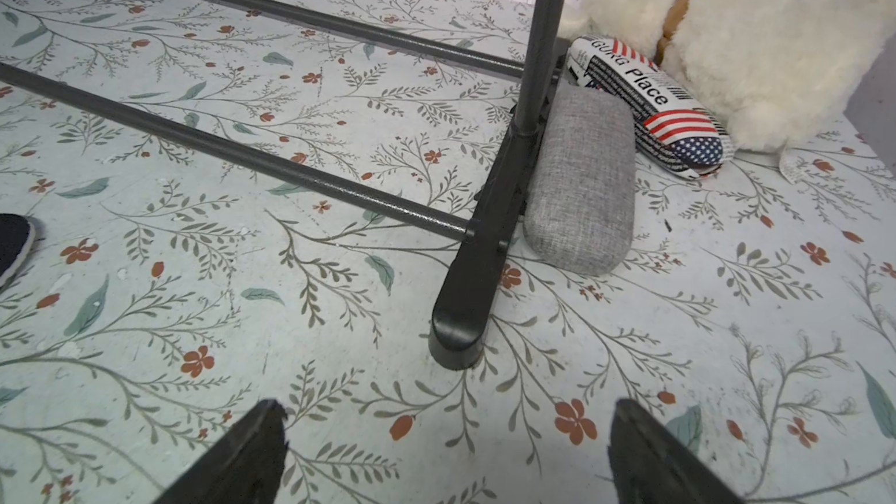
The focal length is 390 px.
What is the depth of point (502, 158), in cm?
27.0
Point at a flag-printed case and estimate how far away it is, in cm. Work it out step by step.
Location: (653, 108)
Edge pixels: (577, 39), (714, 169)
Apparent span = sqrt((714 - 577)**2 + (169 - 39)**2) = 189 px
Physical span ~ 15.3 cm
Distance = focal length * physical span / apparent span = 390 * 15.3 / 189 = 31.6 cm
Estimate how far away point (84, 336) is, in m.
0.19
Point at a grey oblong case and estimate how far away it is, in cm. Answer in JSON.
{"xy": [580, 181], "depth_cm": 23.1}
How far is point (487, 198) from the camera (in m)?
0.24
